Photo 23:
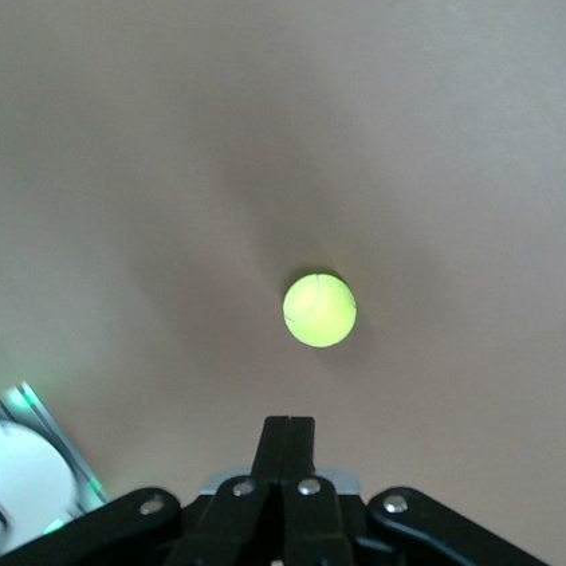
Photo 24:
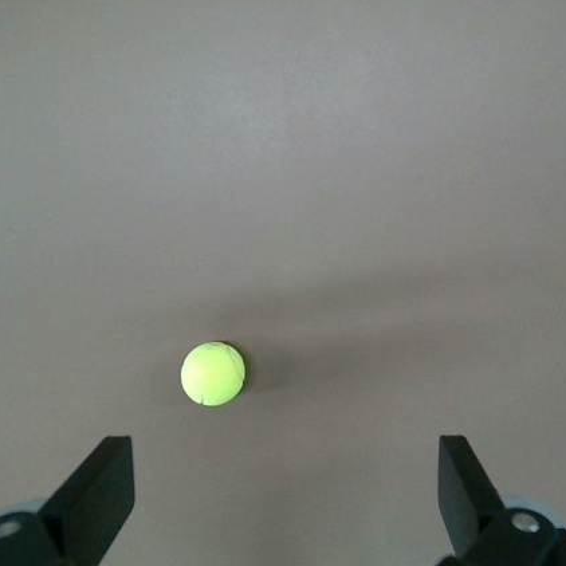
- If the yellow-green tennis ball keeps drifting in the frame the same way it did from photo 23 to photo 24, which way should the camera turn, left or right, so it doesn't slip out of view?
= left
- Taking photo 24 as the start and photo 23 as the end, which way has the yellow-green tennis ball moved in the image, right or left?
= right
